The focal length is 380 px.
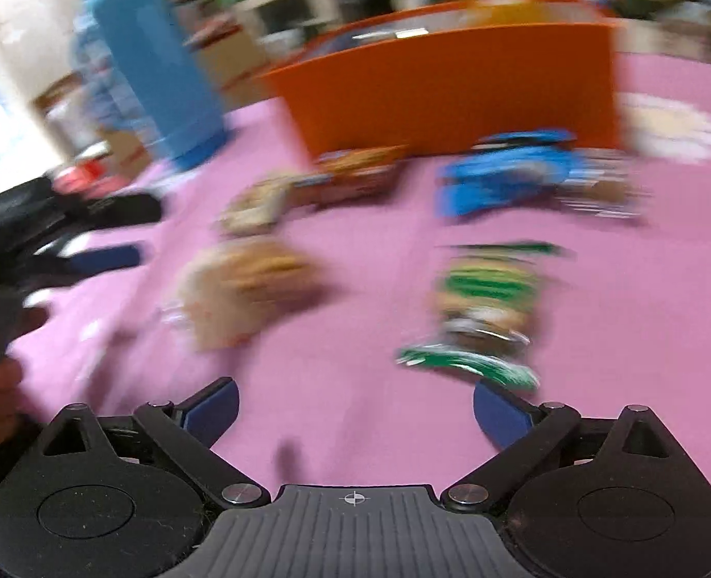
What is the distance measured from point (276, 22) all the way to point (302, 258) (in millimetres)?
1904

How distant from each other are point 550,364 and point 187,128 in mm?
539

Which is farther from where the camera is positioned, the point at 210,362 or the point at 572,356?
the point at 210,362

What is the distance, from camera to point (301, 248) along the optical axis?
0.29m

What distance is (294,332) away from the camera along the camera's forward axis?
9.38 inches

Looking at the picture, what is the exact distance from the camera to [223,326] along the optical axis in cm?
22.6

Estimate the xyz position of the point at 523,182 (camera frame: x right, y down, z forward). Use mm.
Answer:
(107, -69, 224)

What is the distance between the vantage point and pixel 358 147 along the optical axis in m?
0.33

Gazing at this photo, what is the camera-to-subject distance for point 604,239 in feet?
0.66

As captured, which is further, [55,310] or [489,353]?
[55,310]

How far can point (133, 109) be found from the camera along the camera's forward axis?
0.43 metres

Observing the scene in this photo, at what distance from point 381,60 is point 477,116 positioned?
0.09 meters

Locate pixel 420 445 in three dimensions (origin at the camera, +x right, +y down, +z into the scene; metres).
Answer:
(0.029, 0.071, 0.162)

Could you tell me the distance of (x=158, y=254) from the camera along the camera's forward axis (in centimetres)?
39.2

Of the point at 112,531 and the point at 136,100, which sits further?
the point at 136,100

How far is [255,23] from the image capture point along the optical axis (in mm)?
1583

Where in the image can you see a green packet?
(485,304)

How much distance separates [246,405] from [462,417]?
0.401ft
